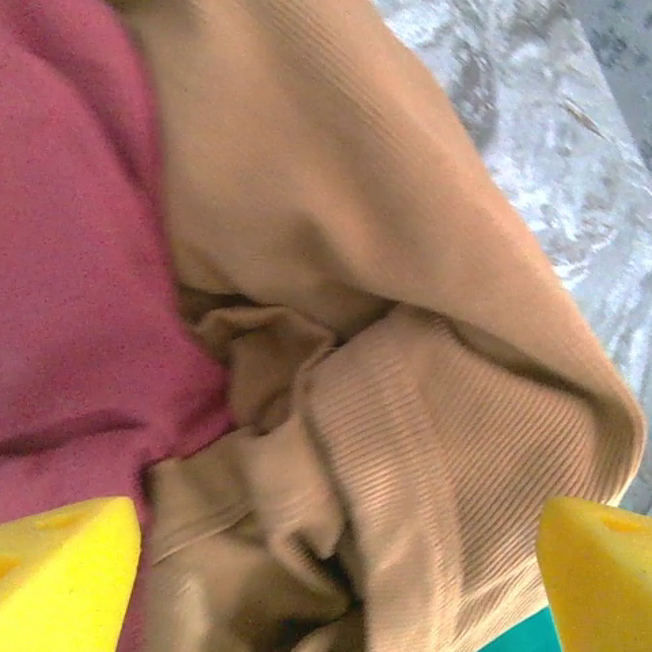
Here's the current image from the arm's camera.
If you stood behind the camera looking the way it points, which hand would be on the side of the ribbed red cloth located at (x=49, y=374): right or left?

Left

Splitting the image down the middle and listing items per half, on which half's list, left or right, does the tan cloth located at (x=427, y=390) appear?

Right

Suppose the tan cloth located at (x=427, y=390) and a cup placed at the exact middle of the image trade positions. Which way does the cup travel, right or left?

Right

